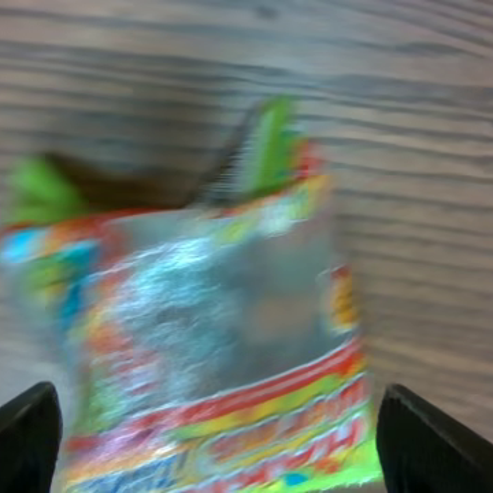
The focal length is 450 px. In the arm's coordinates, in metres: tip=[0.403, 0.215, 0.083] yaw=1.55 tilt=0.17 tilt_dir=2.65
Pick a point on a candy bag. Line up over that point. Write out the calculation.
Candy bag: at (108, 288)
Spot straight below the gripper: (199, 268)
Error right in the image ≈ -0.031 m
Error up in the image ≈ 0.005 m (measured in the arm's xy plane; from this camera angle, the point appears below the landing spot)
Image right, in the arm's axes = (cos(yaw), sin(yaw)) = (cos(1.55), sin(1.55)) = (0.021, 1.000)
Image up, in the arm's axes = (-sin(yaw), cos(yaw)) = (-1.000, 0.021)
Move = error right × image right + error up × image up = -0.031 × (0.021, 1.000) + 0.005 × (-1.000, 0.021) = (-0.006, -0.031) m
Goal = tip + move = (0.403, 0.215) + (-0.006, -0.031) = (0.397, 0.184) m
Distance to move = √((-0.006)² + (-0.031)²) = 0.032 m
Lined up to begin with (within 0.02 m)? 0.032 ≥ 0.02, so no
